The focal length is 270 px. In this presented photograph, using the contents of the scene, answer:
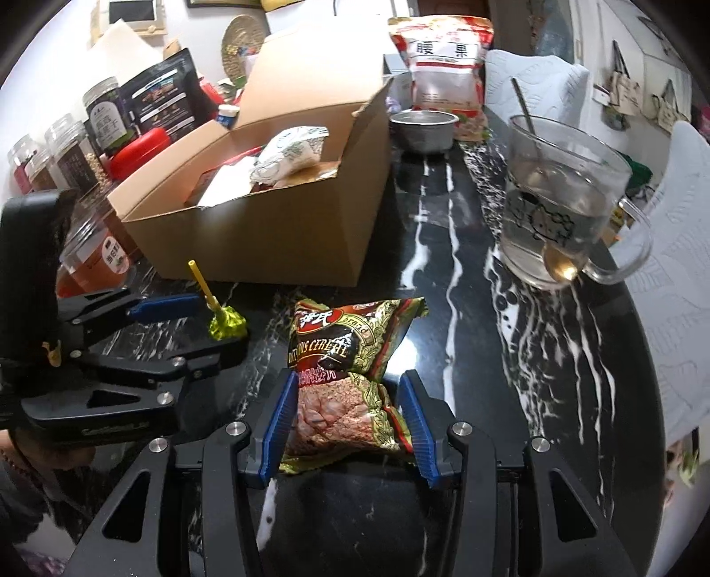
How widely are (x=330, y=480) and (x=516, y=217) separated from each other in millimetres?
191

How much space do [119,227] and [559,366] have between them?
1.591ft

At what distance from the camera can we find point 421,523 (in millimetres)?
97

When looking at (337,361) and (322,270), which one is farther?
(322,270)

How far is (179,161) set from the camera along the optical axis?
257mm

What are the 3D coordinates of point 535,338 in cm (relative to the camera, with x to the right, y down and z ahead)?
(12.1, 2.3, 14.6)

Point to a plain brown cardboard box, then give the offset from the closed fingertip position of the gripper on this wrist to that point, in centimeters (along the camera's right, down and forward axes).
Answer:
(284, 239), offset (-4.2, -7.7, 4.0)

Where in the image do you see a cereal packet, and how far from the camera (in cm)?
(346,368), 12.2 cm

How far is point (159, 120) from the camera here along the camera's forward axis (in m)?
0.286

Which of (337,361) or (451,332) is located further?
(451,332)

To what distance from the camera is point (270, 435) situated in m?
0.075

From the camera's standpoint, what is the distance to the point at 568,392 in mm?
119

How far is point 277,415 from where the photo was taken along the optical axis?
0.279ft

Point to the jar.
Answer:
(96, 262)

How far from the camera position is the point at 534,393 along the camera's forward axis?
0.412ft

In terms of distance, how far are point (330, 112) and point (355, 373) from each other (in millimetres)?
325

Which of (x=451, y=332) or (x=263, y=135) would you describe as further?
(x=263, y=135)

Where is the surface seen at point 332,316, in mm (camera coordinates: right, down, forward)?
(-8, 7, 134)

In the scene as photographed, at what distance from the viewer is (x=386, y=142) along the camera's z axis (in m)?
0.270

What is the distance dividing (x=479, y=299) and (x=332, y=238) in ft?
0.349
